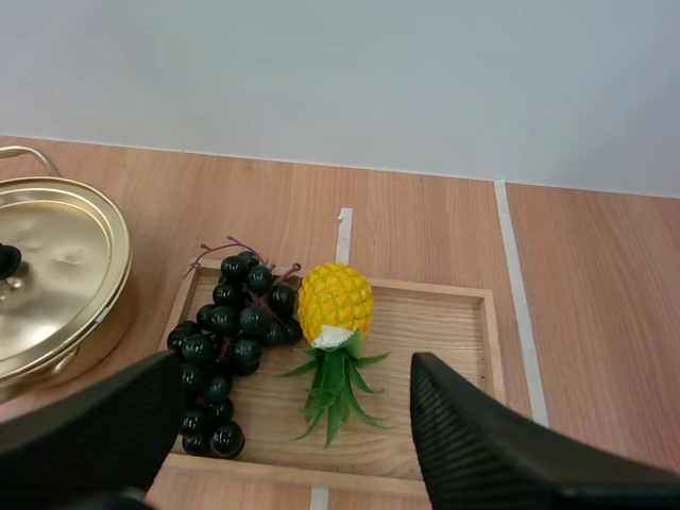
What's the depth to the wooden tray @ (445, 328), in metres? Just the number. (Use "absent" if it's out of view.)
0.347
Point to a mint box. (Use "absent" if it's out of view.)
absent
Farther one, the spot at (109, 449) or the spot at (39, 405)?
spot at (39, 405)
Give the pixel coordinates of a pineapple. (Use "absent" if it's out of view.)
(334, 303)
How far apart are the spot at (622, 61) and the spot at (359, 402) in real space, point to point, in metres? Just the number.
0.344
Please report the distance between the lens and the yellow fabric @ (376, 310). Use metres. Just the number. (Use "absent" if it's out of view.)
absent
